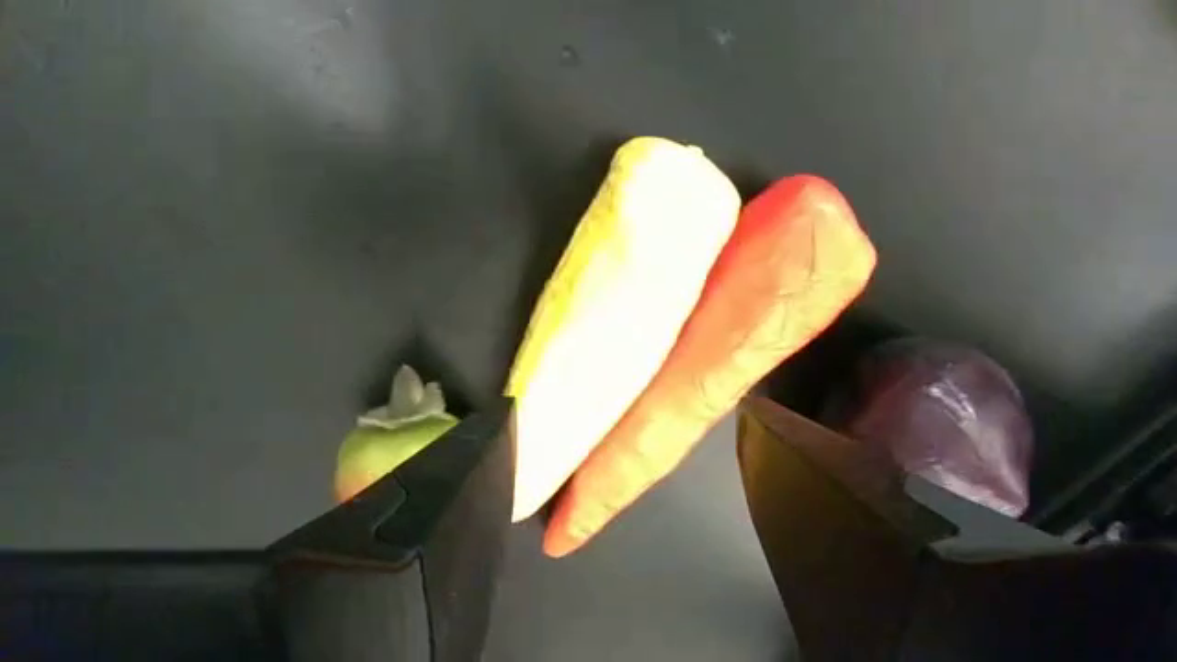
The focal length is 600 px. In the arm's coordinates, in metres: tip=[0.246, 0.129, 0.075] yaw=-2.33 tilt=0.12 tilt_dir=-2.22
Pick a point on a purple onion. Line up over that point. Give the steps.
Purple onion: pixel (938, 420)
Going straight down, the gripper lands at: (601, 328)
Gap right in the image ≈ 0.098 m
Gap up in the image ≈ -0.029 m
Image right, in the arm's axes = (cos(yaw), sin(yaw)) = (cos(-2.33), sin(-2.33)) = (-0.688, -0.725)
Image up, in the arm's axes = (-sin(yaw), cos(yaw)) = (0.725, -0.688)
Move = gap right · image right + gap up · image up = 0.098 · (-0.688, -0.725) + (-0.029) · (0.725, -0.688) = (-0.088, -0.051) m
Goal = tip + move = (0.246, 0.129) + (-0.088, -0.051) = (0.158, 0.078) m
Length of the move = √((-0.088)² + (-0.051)²) = 0.102 m
Lined up before the move (within 0.02 m)? 0.102 ≥ 0.02, so no
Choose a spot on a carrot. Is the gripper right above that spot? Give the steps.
Carrot: pixel (727, 341)
Going straight down, the gripper lands at: (601, 328)
Gap right in the image ≈ 0.035 m
Gap up in the image ≈ -0.005 m
Image right, in the arm's axes = (cos(yaw), sin(yaw)) = (cos(-2.33), sin(-2.33)) = (-0.688, -0.725)
Image up, in the arm's axes = (-sin(yaw), cos(yaw)) = (0.725, -0.688)
Move = gap right · image right + gap up · image up = 0.035 · (-0.688, -0.725) + (-0.005) · (0.725, -0.688) = (-0.028, -0.022) m
Goal = tip + move = (0.246, 0.129) + (-0.028, -0.022) = (0.218, 0.107) m
Length of the move = √((-0.028)² + (-0.022)²) = 0.036 m
Lined up (within 0.02 m)? 0.036 ≥ 0.02, so no
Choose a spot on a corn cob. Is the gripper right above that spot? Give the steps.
Corn cob: pixel (617, 302)
Going straight down, the gripper lands at: (601, 328)
Gap right in the image ≈ 0.004 m
Gap up in the image ≈ 0.007 m
Image right, in the arm's axes = (cos(yaw), sin(yaw)) = (cos(-2.33), sin(-2.33)) = (-0.688, -0.725)
Image up, in the arm's axes = (-sin(yaw), cos(yaw)) = (0.725, -0.688)
Move = gap right · image right + gap up · image up = 0.004 · (-0.688, -0.725) + 0.007 · (0.725, -0.688) = (0.002, -0.008) m
Goal = tip + move = (0.246, 0.129) + (0.002, -0.008) = (0.248, 0.121) m
Length of the move = √(0.002² + (-0.008)²) = 0.008 m
Lined up (within 0.02 m)? 0.008 < 0.02, so yes
